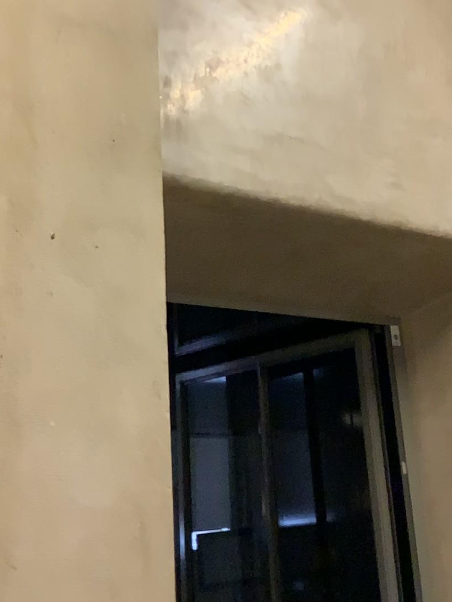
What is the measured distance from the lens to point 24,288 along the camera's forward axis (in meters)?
2.11

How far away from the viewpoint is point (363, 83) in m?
3.33

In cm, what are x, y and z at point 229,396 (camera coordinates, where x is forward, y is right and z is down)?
(472, 2, 50)

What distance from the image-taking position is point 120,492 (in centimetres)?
212

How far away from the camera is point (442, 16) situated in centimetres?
377

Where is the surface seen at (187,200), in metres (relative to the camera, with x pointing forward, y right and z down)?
(2.77, -0.12, -0.32)

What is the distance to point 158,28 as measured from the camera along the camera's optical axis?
2.77m

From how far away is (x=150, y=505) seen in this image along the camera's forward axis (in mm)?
2142

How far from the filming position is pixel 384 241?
332cm

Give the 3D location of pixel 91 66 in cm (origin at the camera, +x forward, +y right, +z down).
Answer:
(235, -36, -63)

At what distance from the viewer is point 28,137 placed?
220 centimetres

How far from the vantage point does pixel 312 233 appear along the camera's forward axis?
3.14 m

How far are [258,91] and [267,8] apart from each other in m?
0.36

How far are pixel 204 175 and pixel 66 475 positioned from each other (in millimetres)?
1103
